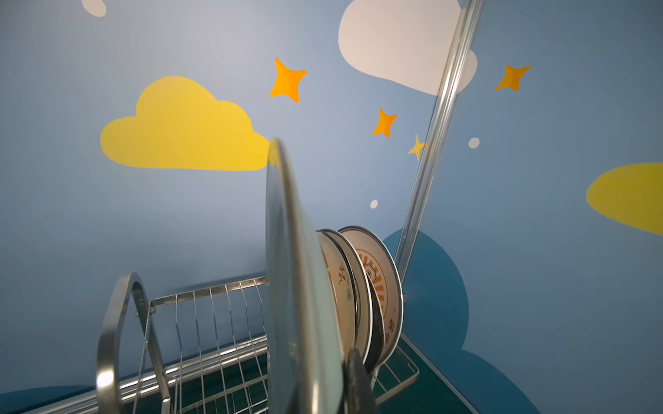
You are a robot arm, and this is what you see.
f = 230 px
Can you tell how far the point at x=108, y=401 is from the camera in centimetres? 18.2
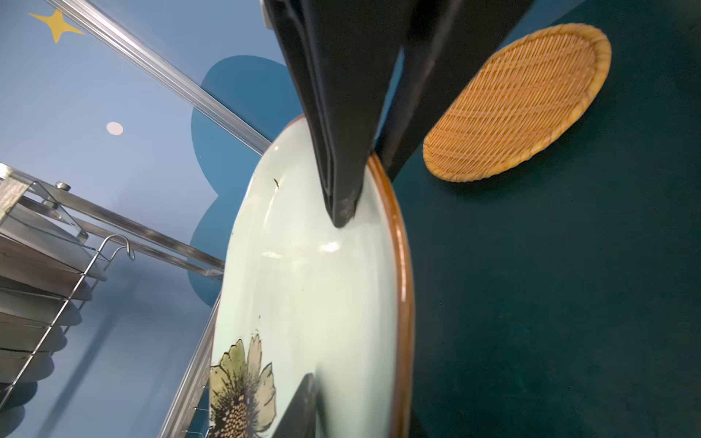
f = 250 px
Can you tell how far the point at x=530, y=350 is from the camera in centimetres? 18.0
